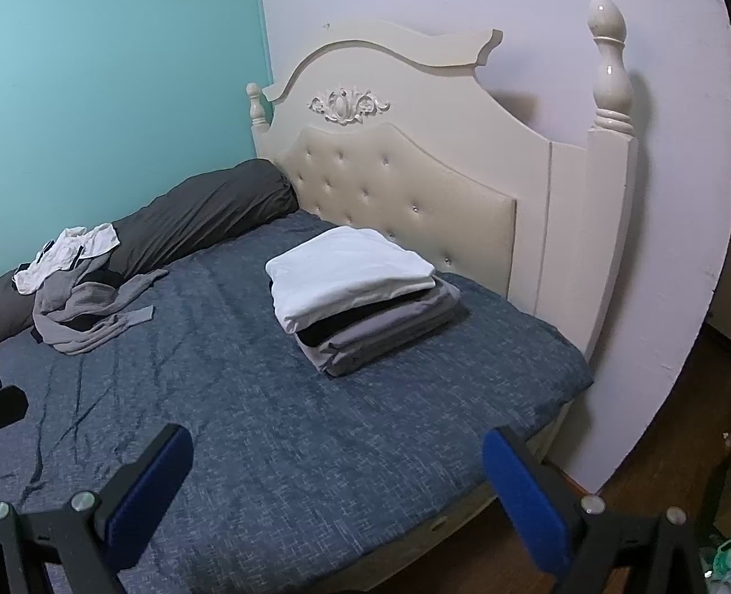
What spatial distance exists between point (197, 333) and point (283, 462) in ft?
1.301

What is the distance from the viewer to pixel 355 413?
444 mm

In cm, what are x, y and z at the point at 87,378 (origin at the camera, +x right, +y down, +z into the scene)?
(-61.1, 16.6, 56.8)

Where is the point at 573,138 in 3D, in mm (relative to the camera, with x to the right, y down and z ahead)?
(278, -215, 366)

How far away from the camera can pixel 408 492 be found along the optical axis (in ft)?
1.136

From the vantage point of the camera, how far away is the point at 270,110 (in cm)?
102.9

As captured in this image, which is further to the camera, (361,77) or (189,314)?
(189,314)

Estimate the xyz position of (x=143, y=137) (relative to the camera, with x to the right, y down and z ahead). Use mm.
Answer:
(-732, -564, 910)

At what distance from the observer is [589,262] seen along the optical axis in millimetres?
413

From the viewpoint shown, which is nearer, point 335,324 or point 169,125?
point 335,324

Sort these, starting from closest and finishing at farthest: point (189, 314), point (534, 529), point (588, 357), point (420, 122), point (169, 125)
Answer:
point (534, 529) < point (588, 357) < point (420, 122) < point (189, 314) < point (169, 125)

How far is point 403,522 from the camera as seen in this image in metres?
0.315

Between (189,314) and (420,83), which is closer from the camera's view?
(420,83)

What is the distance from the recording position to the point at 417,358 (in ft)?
1.674

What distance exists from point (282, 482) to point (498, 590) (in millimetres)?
641

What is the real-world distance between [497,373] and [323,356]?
0.815 feet

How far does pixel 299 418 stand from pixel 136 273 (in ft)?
2.595

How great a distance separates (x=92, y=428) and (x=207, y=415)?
25.7 centimetres

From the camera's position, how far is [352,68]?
631 millimetres

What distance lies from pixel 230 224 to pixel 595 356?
1.039 meters

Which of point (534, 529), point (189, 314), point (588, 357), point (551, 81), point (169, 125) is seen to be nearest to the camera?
point (534, 529)

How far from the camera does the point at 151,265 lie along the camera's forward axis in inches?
36.58

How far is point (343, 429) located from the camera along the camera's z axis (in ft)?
1.406
